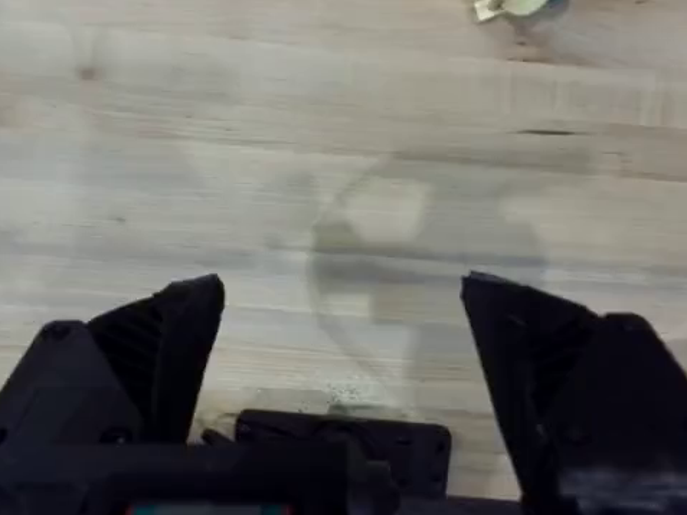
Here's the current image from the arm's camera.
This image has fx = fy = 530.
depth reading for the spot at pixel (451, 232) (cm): 47.4
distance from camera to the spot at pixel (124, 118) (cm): 46.4
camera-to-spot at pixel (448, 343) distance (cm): 48.8
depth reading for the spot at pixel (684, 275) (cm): 47.7
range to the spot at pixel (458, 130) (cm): 46.2
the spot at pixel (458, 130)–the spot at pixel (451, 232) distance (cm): 9.0
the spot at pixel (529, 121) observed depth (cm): 46.0
